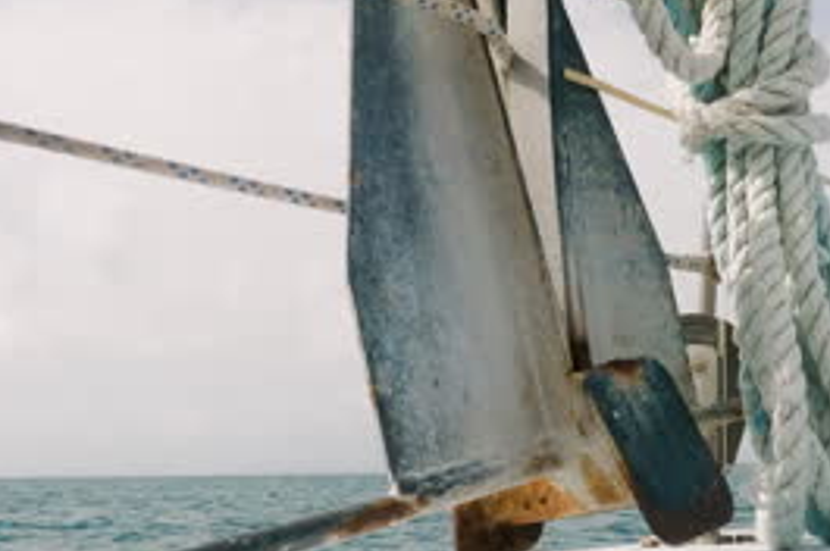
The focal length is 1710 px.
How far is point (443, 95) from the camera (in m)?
1.016
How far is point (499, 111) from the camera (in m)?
1.044
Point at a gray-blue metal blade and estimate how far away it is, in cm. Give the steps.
Pixel: (662, 449)
Endpoints: (612, 361), (703, 533)
Span in the image = √((703 - 612)² + (533 - 361)²) = 195 px
Real span ≈ 11.0 cm
Distance from the camera = focal length · real span / span in the image = 1710 · 11.0 / 195 = 96.5 cm
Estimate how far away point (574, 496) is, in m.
0.981
